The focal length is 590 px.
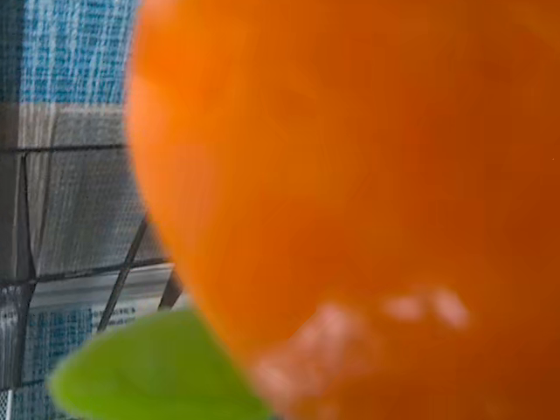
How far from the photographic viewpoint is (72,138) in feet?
2.17

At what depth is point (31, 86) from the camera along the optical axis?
57.9 cm

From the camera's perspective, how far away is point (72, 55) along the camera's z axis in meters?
0.55

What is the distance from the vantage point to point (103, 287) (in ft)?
3.08

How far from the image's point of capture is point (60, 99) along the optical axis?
23.73 inches

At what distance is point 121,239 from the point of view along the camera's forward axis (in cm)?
86.5

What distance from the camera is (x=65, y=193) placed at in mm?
735
